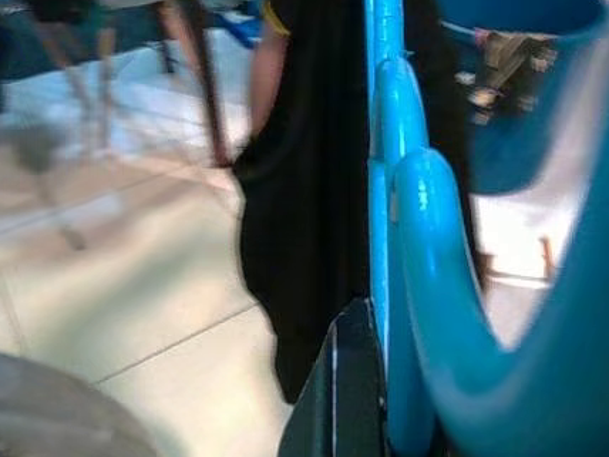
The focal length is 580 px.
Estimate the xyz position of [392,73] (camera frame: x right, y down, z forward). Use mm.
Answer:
(14, -26, 94)

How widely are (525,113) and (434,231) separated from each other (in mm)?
772

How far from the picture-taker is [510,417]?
51 millimetres

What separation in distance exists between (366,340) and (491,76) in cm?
72.8

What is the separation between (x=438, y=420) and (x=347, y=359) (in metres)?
0.015

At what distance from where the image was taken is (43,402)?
46.8 centimetres

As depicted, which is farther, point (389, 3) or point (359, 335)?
point (389, 3)

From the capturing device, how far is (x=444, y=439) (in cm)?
6.4

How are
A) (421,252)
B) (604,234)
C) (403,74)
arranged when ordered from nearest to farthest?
(604,234) → (421,252) → (403,74)

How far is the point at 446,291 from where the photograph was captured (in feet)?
0.198

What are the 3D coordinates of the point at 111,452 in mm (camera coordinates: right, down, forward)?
(-175, 203, 530)

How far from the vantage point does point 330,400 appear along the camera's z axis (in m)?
0.070

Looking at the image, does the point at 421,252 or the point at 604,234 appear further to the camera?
the point at 421,252

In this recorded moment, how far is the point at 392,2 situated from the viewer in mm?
115

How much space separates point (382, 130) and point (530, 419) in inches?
2.18

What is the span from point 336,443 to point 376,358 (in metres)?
0.014

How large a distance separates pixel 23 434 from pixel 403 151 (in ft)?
1.530

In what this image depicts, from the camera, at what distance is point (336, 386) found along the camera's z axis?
7.2 centimetres

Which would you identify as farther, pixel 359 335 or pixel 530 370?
pixel 359 335

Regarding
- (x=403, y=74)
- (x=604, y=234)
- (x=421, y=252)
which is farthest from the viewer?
(x=403, y=74)

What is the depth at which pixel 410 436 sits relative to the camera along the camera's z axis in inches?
2.64

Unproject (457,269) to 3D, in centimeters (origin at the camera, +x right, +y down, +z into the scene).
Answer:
(1.7, 0.4, 6.1)

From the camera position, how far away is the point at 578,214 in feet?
0.145
